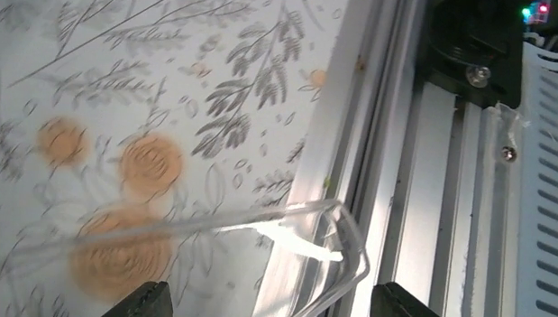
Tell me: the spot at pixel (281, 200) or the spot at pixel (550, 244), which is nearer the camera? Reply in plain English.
For the spot at pixel (281, 200) versus the spot at pixel (550, 244), closer to the camera is the spot at pixel (281, 200).
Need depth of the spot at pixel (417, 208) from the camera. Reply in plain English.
The distance from the camera to the spot at pixel (417, 208) is 20.9 centimetres.
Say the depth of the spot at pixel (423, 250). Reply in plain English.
The spot at pixel (423, 250) lies at roughly 20.1 centimetres from the camera.
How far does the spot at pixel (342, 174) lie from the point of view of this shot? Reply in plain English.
From where the picture was taken, the spot at pixel (342, 174) is about 20.5 centimetres away.
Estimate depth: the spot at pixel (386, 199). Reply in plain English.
The camera depth at the spot at pixel (386, 199) is 20.6 centimetres.
